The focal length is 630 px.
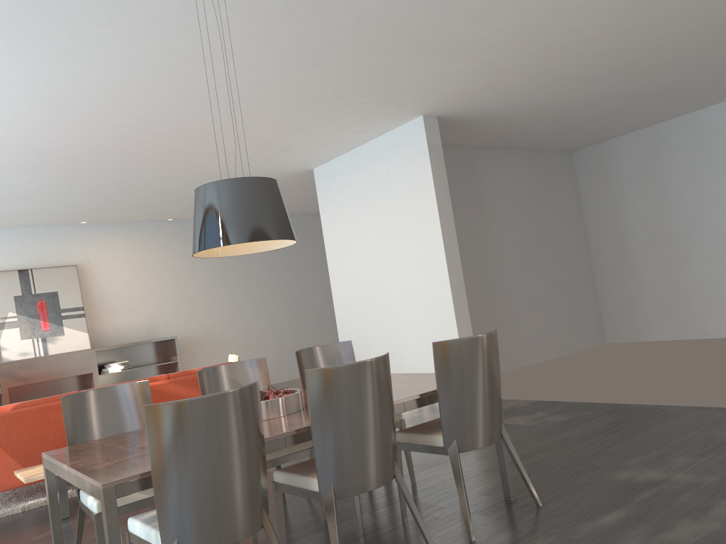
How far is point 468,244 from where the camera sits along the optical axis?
852 cm

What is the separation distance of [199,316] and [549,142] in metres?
6.46

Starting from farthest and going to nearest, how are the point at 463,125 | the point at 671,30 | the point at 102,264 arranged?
1. the point at 102,264
2. the point at 463,125
3. the point at 671,30

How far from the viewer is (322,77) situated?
529 cm

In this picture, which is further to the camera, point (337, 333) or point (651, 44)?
point (337, 333)

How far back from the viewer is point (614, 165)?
382 inches

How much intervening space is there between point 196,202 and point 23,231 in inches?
298

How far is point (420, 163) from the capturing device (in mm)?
6945

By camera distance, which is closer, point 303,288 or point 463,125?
point 463,125

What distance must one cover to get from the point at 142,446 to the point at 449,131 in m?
5.79

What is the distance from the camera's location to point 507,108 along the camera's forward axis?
7.08 meters

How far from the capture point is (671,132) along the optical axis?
353 inches

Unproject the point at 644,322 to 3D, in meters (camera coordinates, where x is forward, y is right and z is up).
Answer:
(9.53, 4.27, -0.85)

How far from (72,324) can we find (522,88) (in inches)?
286

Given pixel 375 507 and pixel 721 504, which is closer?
pixel 721 504

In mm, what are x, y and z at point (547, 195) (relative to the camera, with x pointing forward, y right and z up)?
(9711, 2853, 1092)

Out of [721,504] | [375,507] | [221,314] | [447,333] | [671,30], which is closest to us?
[721,504]

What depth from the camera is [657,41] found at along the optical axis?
5.67 m

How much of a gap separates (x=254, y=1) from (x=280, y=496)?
2873 mm

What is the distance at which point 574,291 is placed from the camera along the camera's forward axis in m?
9.78

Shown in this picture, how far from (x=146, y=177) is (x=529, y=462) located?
5671mm

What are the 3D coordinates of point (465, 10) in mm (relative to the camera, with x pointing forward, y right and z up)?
(4440, 724, 1806)

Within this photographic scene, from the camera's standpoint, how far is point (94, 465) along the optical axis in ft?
8.72
